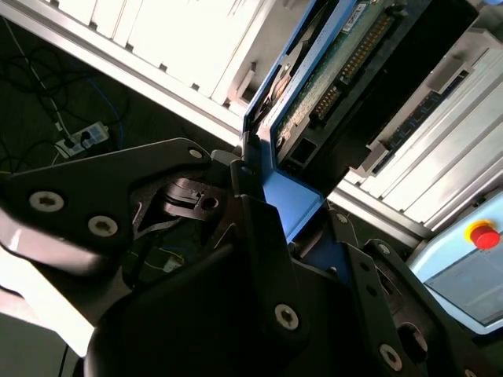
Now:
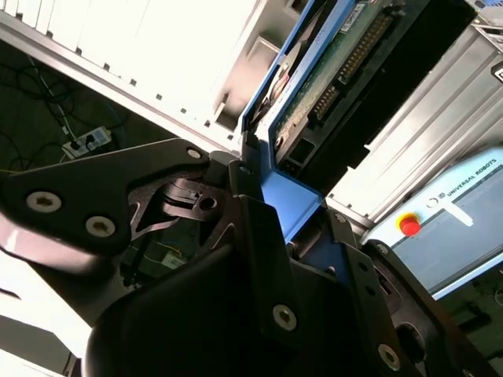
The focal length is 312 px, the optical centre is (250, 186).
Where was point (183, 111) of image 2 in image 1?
[195, 87]
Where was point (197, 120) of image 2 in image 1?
[213, 99]
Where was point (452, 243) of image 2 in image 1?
out of view
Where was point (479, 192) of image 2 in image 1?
out of view
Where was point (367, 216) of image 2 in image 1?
[423, 223]
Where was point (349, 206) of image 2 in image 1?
[401, 211]
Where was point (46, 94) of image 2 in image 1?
[38, 87]
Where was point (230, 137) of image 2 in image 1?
hidden
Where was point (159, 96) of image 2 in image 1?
[164, 68]
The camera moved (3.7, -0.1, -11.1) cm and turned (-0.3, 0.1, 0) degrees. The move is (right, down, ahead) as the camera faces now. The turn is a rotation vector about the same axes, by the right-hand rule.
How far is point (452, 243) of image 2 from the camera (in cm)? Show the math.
Same point in image 1: out of view, so can't triangulate
Estimated depth ≈ 53.4 cm
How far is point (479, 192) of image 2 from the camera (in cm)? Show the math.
Same point in image 1: out of view, so can't triangulate
Estimated depth ≈ 48.1 cm
